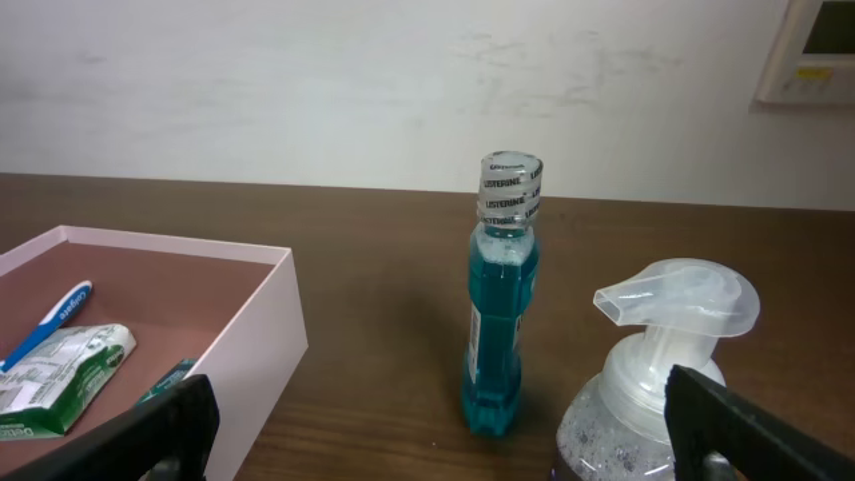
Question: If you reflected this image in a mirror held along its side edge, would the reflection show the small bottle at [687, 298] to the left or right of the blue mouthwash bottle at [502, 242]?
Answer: left

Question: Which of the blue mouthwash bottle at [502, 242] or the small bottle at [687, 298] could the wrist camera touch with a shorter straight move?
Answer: the small bottle

